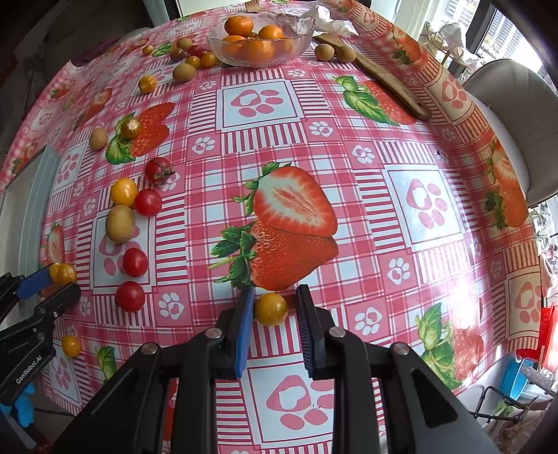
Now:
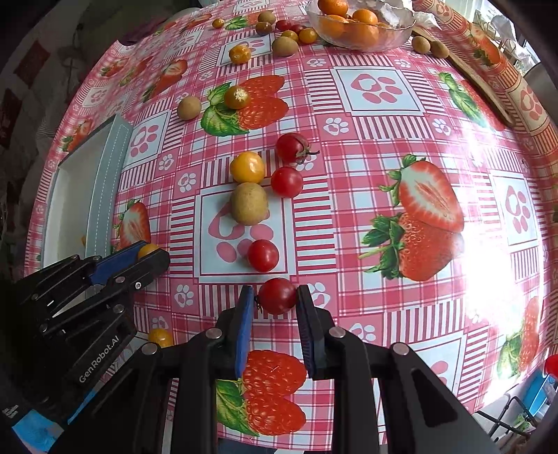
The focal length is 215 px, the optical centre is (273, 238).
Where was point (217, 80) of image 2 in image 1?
[126, 110]
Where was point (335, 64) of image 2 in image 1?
[224, 85]
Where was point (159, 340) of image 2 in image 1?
[70, 345]
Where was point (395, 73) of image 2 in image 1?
[282, 84]
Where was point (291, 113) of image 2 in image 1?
[170, 138]
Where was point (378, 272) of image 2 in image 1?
[228, 282]
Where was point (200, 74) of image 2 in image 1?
[117, 104]
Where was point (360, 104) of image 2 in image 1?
[233, 120]
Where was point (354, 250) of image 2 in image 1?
[204, 261]
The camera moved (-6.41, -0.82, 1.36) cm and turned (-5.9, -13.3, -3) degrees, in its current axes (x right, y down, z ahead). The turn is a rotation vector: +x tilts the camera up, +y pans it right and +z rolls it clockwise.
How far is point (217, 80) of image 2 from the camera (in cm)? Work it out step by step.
Match in image 1: (126, 110)
Lens distortion: too large to triangulate
Depth ≈ 18.6 cm
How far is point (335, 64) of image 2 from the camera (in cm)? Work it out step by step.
Match in image 1: (224, 85)
Lens distortion: too large to triangulate
Depth ≈ 15.5 cm
